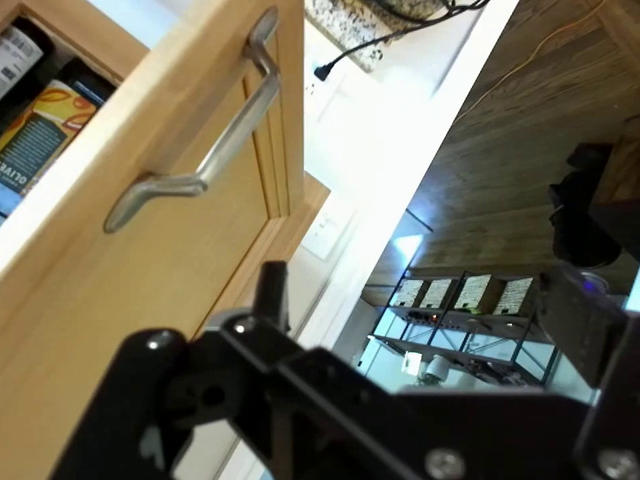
How much farther than the surface at (237,391) is the label seen at (32,137) from the camera? I need it in mm.
344mm.

Please report the distance between the lens and the surface at (352,95). I need it in mm.
947mm.

Distance from the surface at (547,311) to the label seen at (32,137)? I need it in mm.
472mm.

Which is the more faraway one, the surface at (609,111) or the surface at (547,311)?
The surface at (609,111).

Checking: how far is the surface at (33,61) from my camera right now? I need it in mm.
481mm.

What is the distance between the camera and the surface at (35,113)? I need it in mm.
463mm.

Say the depth of the surface at (423,283). I need it in mm.
4667mm.

